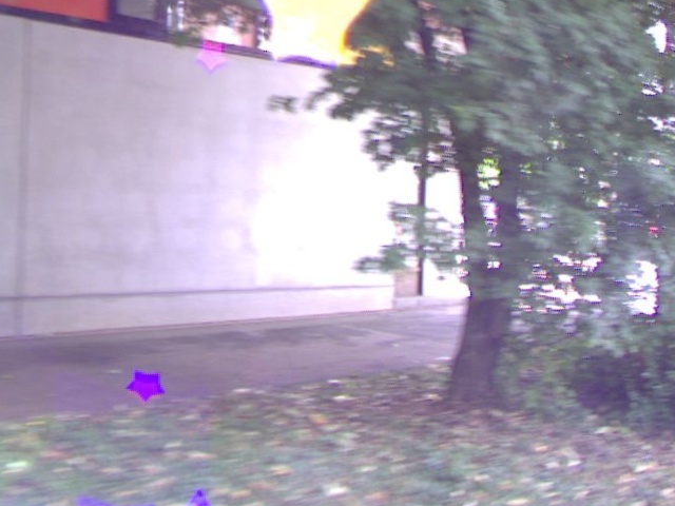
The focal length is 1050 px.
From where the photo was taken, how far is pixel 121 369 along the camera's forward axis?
8555mm

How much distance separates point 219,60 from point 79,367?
4438mm

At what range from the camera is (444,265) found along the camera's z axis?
17.2 ft

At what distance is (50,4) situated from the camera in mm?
10037

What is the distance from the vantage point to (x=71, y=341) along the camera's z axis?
970 cm

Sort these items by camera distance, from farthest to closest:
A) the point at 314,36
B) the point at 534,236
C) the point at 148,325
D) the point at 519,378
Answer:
the point at 148,325 > the point at 519,378 > the point at 314,36 > the point at 534,236

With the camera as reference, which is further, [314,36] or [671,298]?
[671,298]

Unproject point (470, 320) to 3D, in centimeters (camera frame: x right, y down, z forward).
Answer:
(87, 44, 731)

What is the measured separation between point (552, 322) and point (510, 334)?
1.06 ft

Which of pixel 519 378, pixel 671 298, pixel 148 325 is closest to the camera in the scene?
pixel 671 298

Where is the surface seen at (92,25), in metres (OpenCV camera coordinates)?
(-2.49, -2.23, 10.37)

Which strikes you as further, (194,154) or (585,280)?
(194,154)

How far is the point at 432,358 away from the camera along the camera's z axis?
9.46 meters

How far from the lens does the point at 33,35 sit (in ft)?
32.3

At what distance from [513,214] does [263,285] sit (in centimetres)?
607

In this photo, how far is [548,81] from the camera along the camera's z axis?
16.4ft

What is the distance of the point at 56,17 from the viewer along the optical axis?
10.1 meters

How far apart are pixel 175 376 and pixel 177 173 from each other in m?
3.48

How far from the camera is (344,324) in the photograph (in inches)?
481

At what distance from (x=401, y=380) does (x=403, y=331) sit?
11.5 ft

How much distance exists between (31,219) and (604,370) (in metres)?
5.50

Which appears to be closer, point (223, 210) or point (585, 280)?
point (585, 280)

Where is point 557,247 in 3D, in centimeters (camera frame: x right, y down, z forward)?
(113, -3, 579)
